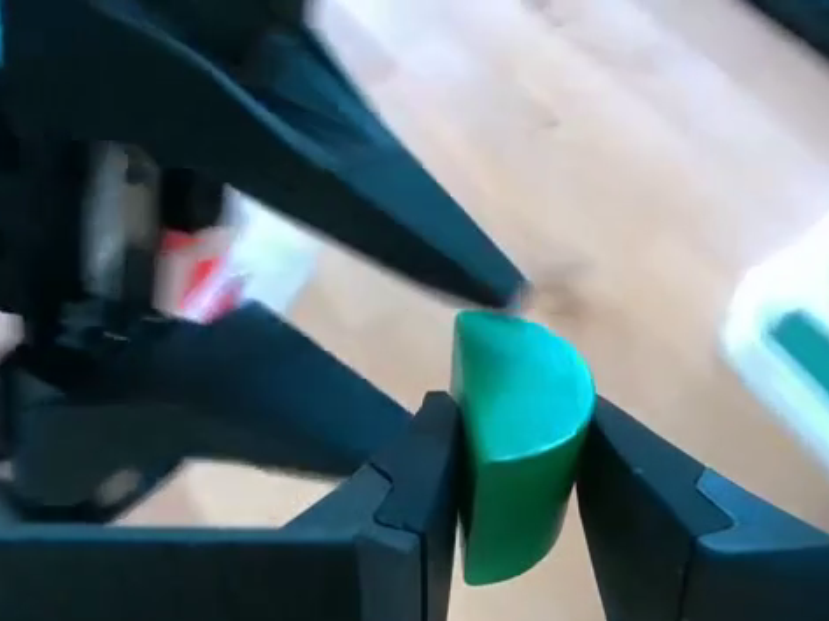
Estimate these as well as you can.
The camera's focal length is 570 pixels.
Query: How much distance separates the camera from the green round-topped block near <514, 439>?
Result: 8.4 centimeters
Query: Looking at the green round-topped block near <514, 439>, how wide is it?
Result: 1.8 centimeters
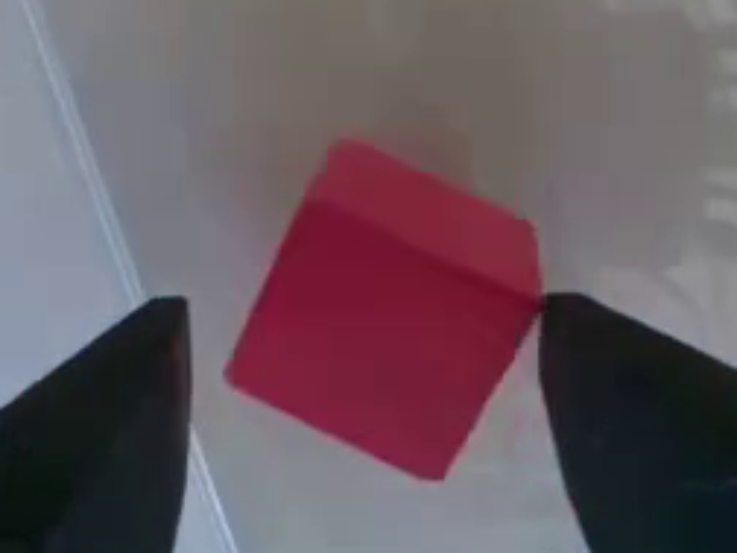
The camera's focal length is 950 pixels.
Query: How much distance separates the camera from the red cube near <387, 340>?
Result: 11.1 centimeters
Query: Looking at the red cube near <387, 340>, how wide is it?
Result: 3.0 centimeters
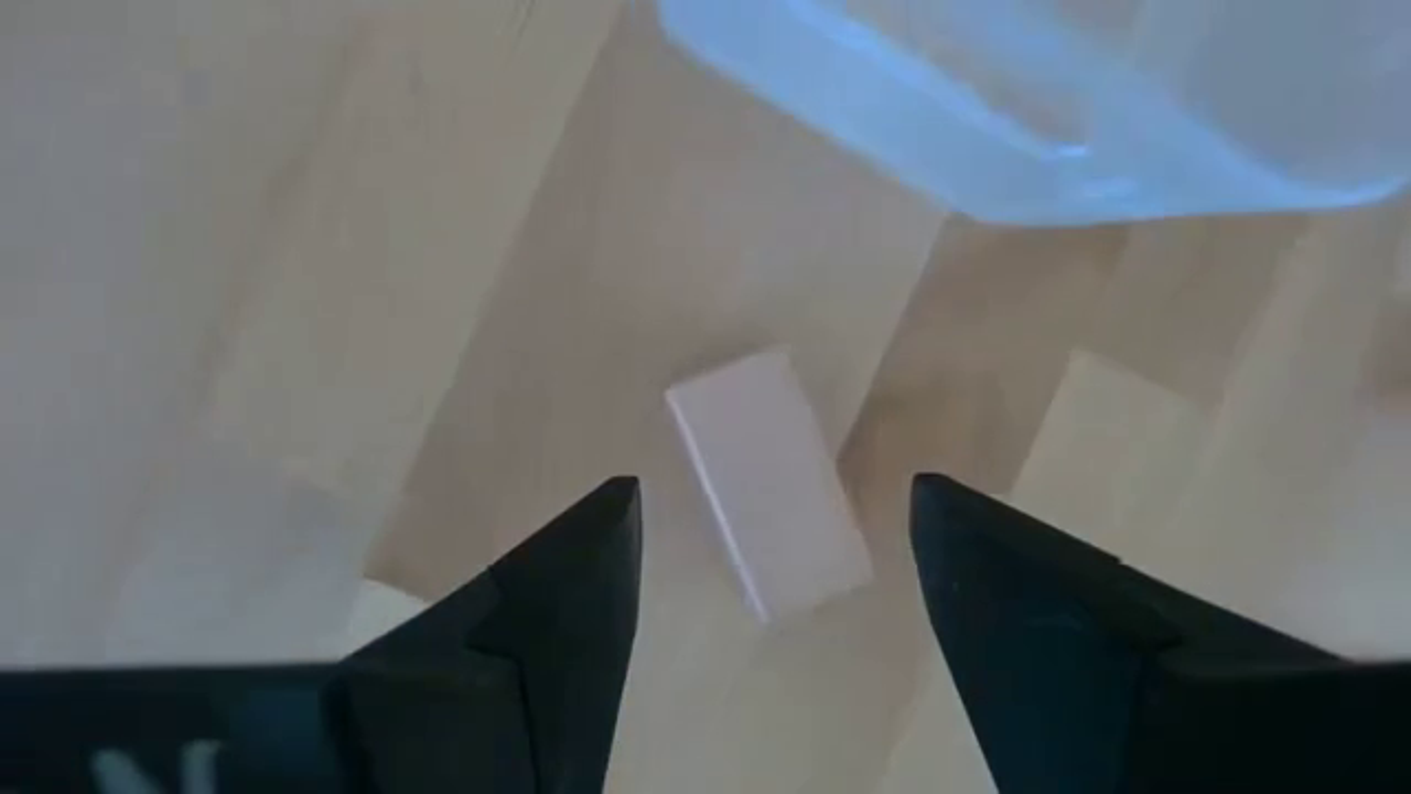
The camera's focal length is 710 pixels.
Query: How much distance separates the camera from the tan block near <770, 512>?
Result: 17.7 centimeters
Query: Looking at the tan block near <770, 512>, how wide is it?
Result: 3.5 centimeters
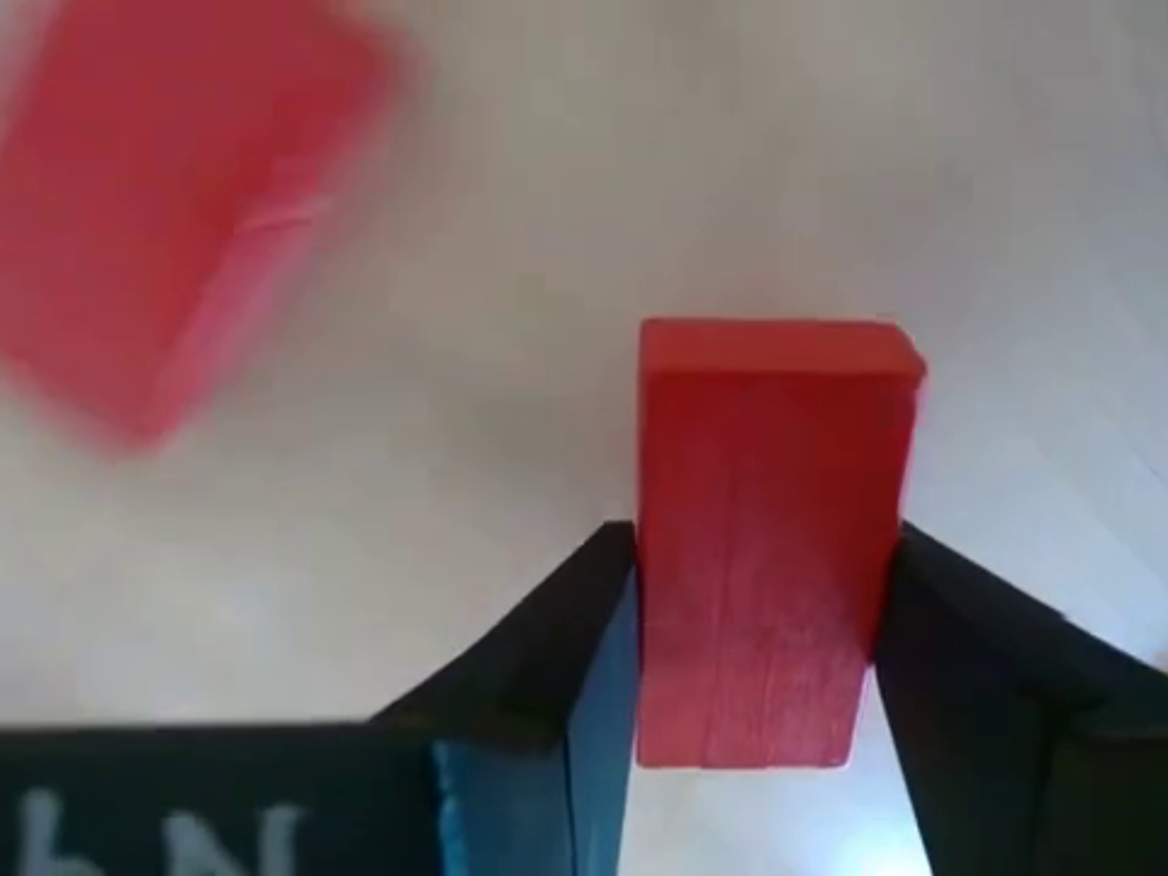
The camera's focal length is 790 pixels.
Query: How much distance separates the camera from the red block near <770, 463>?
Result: 8.2 centimeters
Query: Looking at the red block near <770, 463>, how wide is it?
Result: 2.9 centimeters
